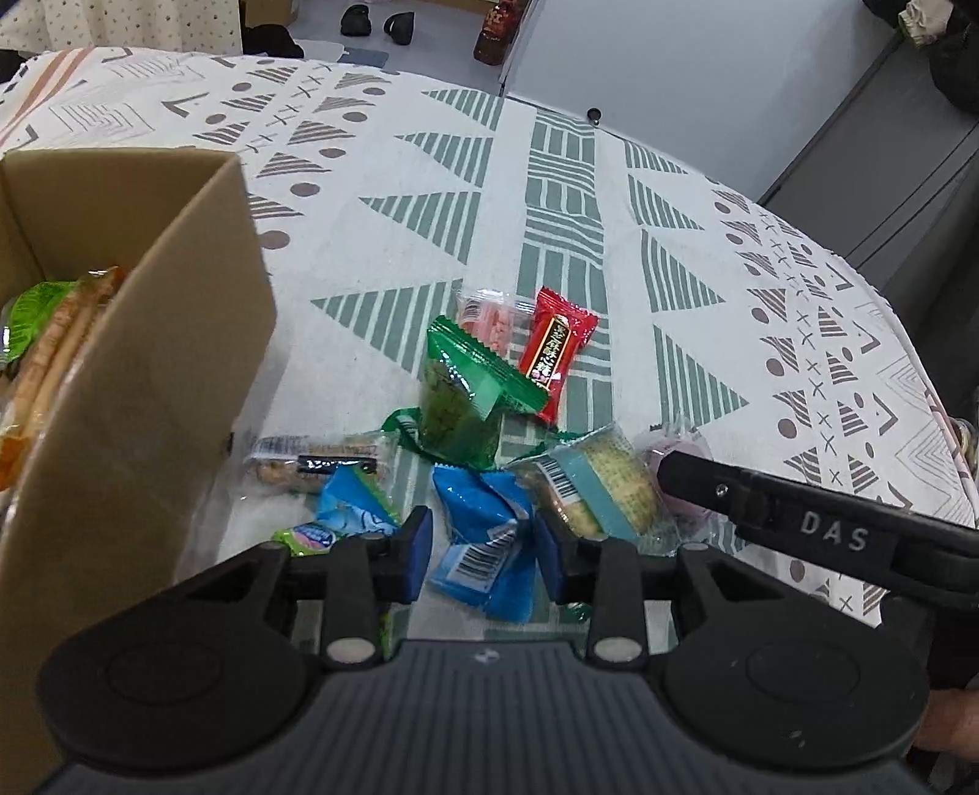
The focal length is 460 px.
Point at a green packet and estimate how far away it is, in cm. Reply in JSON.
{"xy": [467, 384], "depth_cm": 16.5}
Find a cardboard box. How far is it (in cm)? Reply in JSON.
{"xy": [120, 470], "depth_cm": 8.0}
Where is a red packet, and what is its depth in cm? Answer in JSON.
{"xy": [562, 326], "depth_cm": 22.4}
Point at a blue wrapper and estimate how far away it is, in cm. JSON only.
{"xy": [487, 570], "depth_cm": 15.8}
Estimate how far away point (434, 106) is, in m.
0.314
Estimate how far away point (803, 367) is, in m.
0.292
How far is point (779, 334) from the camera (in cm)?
29.8
